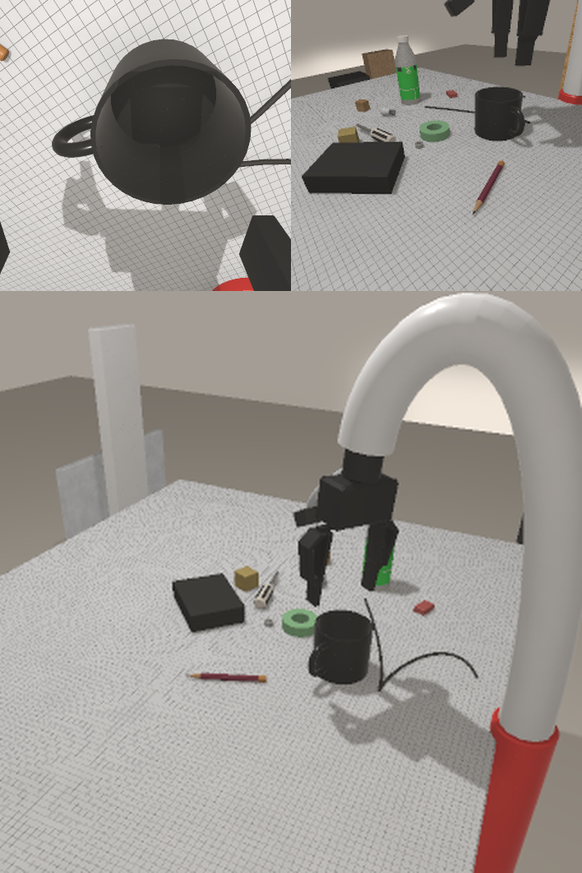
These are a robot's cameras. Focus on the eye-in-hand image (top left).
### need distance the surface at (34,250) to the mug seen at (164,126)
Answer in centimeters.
21.6

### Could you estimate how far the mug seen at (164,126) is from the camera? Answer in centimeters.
23.9

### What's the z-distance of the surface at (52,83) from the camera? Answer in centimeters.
22.7

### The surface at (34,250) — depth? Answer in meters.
0.314

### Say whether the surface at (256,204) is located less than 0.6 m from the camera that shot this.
yes

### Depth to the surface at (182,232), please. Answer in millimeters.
300

